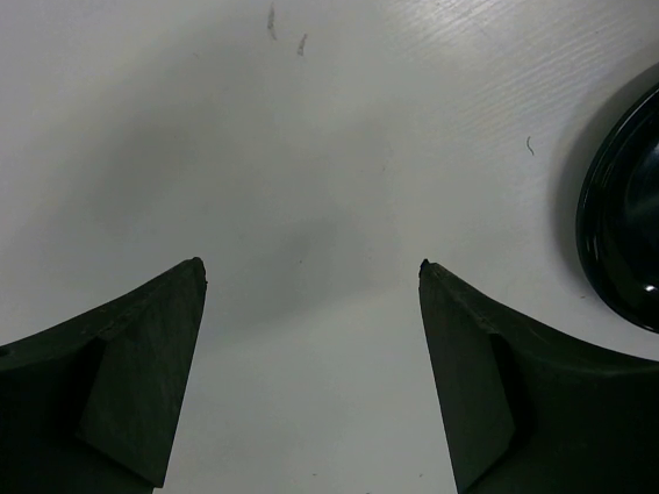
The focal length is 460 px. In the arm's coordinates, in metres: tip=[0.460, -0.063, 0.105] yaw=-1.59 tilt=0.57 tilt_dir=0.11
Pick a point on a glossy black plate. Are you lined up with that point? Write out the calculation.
Glossy black plate: at (638, 203)
Spot straight below the gripper: (332, 197)
Error right in the image ≈ 0.151 m
Error up in the image ≈ -0.001 m
Image right, in the arm's axes = (cos(yaw), sin(yaw)) = (cos(-1.59), sin(-1.59)) = (-0.019, -1.000)
Image up, in the arm's axes = (-sin(yaw), cos(yaw)) = (1.000, -0.019)
Move = error right * image right + error up * image up = 0.151 * (-0.019, -1.000) + (-0.001) * (1.000, -0.019) = (-0.004, -0.151) m
Goal = tip + move = (0.460, -0.063) + (-0.004, -0.151) = (0.456, -0.214) m
Distance to move = sqrt((-0.004)^2 + (-0.151)^2) = 0.151 m
Lined up (within 0.02 m)? 0.151 >= 0.02, so no
